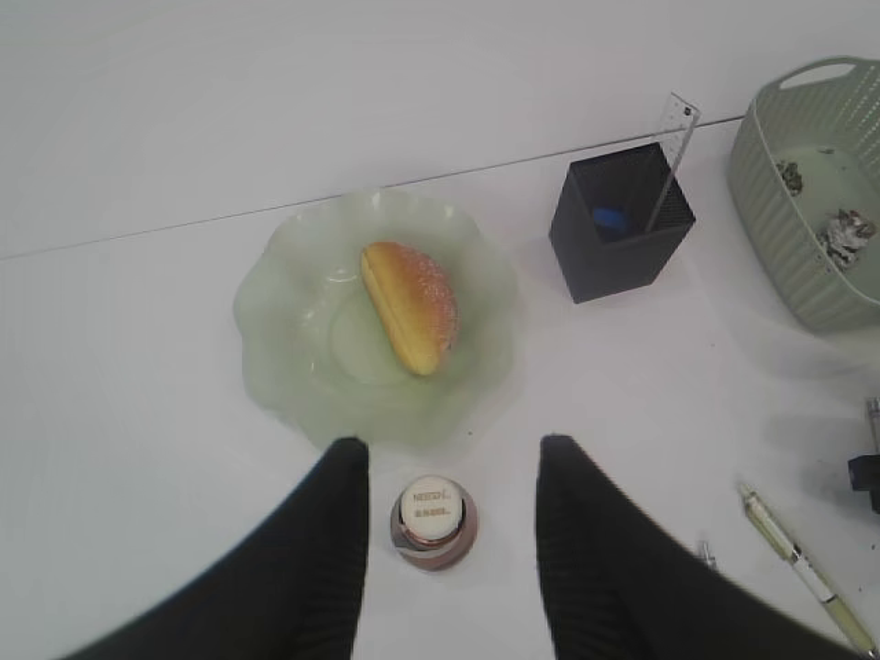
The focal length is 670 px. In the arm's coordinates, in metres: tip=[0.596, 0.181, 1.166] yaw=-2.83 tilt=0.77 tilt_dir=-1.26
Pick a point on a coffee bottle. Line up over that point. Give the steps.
Coffee bottle: pixel (433, 516)
Going straight down, the gripper lands at: (441, 564)
Gap right in the picture ≈ -0.005 m
Gap up in the picture ≈ 0.020 m
Picture right, in the arm's axes = (cos(yaw), sin(yaw)) = (cos(-2.83), sin(-2.83)) = (-0.952, -0.307)
Picture up, in the arm's axes = (-sin(yaw), cos(yaw)) = (0.307, -0.952)
Move = gap right × picture right + gap up × picture up = -0.005 × (-0.952, -0.307) + 0.020 × (0.307, -0.952) = (0.011, -0.018) m
New position = tip + move = (0.596, 0.181) + (0.011, -0.018) = (0.607, 0.163) m
Length of the move = √(0.011² + (-0.018)²) = 0.021 m
Already lined up (within 0.02 m)? 0.021 ≥ 0.02, so no
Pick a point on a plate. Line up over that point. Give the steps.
Plate: pixel (277, 332)
Going straight down, the gripper lands at: (441, 564)
Gap right in the picture ≈ -0.130 m
Gap up in the picture ≈ 0.169 m
Picture right, in the arm's axes = (cos(yaw), sin(yaw)) = (cos(-2.83), sin(-2.83)) = (-0.952, -0.307)
Picture up, in the arm's axes = (-sin(yaw), cos(yaw)) = (0.307, -0.952)
Move = gap right × picture right + gap up × picture up = -0.130 × (-0.952, -0.307) + 0.169 × (0.307, -0.952) = (0.176, -0.121) m
New position = tip + move = (0.596, 0.181) + (0.176, -0.121) = (0.772, 0.060) m
Length of the move = √(0.176² + (-0.121)²) = 0.214 m
Already lined up (within 0.02 m)? 0.214 ≥ 0.02, so no
